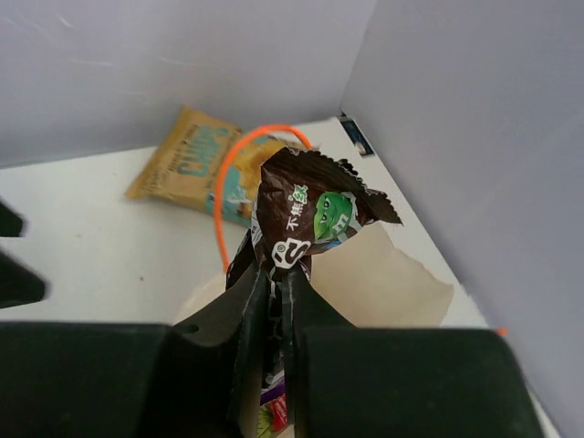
How far does the brown candy packet seen at (306, 224) lie from the point of view of this shot? Reply in plain English.
Answer:
133 millimeters, roughly.
Estimate how far from the lens point (102, 126) is. Reply in plain English.
Answer:
Maybe 626 millimeters.
Next, the distance between the brown candy packet seen at (306, 224) and the chips bag seen at (187, 160). Reply in plain English.
Answer:
It's about 487 millimeters.
In this photo, does the chips bag seen at (187, 160) lie less than 300 millimeters from the point the shot was taken from?
Answer:
nope
Can you tell me which is farther away, point (232, 297) or point (67, 275)? Reply in plain English.
Answer:
Point (67, 275) lies farther out.
